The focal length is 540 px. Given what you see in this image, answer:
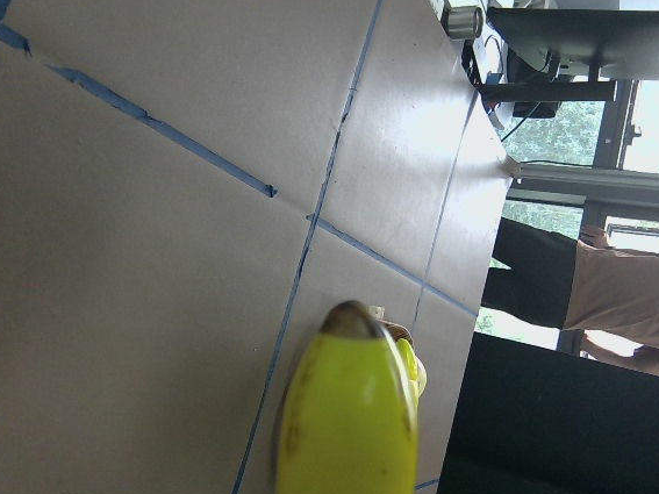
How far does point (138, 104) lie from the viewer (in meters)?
0.428

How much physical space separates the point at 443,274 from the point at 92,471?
2.541ft

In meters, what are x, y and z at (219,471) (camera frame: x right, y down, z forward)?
(-0.119, 0.241, 0.585)

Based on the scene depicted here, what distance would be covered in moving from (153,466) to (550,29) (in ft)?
3.200

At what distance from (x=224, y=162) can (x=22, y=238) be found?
0.199m

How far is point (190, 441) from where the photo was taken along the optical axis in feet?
1.768

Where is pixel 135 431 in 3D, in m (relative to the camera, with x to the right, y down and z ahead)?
(-0.170, 0.162, 0.479)

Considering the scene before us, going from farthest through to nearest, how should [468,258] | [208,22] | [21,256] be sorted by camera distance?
[468,258] → [208,22] → [21,256]

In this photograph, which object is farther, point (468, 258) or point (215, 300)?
point (468, 258)

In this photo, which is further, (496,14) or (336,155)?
(496,14)

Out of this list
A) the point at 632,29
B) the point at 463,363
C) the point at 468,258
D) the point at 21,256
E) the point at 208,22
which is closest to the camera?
the point at 21,256

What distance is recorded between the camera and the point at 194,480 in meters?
0.553

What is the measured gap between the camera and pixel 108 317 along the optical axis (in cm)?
43.7

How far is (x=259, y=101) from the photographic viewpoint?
545 mm

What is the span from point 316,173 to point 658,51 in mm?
784

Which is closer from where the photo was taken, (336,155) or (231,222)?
(231,222)

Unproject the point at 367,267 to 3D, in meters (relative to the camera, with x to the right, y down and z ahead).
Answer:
(0.057, 0.031, 0.799)

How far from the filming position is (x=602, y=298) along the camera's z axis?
6.727 feet

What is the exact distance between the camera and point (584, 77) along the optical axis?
1235 mm

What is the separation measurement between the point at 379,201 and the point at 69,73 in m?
0.495

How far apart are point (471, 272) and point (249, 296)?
778 millimetres

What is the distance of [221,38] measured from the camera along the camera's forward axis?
0.489 m

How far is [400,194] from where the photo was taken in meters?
0.857
